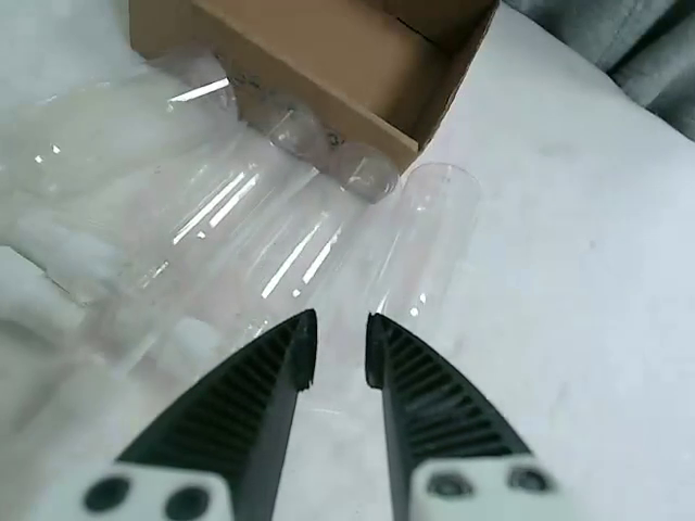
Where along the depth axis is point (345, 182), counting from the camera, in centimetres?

27.3 cm

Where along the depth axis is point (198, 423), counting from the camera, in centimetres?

9.1 cm

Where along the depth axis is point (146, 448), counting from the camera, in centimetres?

8.3 cm

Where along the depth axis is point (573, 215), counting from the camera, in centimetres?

33.8 cm

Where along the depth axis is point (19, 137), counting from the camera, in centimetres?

22.2 cm

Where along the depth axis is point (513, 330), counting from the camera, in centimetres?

28.0 cm

